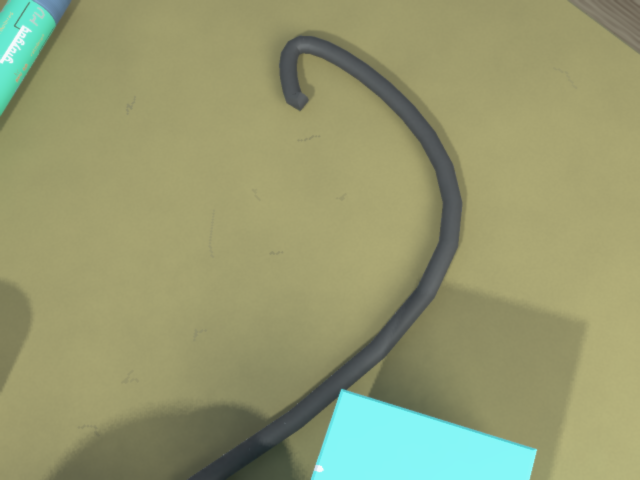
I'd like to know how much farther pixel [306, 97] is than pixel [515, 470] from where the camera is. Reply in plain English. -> Pixel [306, 97] sits deeper in the scene than pixel [515, 470], by 3.8 inches.
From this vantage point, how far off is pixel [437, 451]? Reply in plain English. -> Along the camera's viewing axis, pixel [437, 451] is 8.7 inches out.
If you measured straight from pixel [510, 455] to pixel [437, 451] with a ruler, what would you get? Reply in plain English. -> Pixel [510, 455] and pixel [437, 451] are 0.7 inches apart.
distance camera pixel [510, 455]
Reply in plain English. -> The distance between the lens and pixel [510, 455] is 8.6 inches.
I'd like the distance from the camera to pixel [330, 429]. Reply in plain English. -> The camera is separated from pixel [330, 429] by 8.8 inches.
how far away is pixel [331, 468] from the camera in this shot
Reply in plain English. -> The camera is separated from pixel [331, 468] by 8.7 inches.
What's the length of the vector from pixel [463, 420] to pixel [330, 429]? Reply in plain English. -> The direct distance between pixel [463, 420] and pixel [330, 429] works out to 2.3 inches.
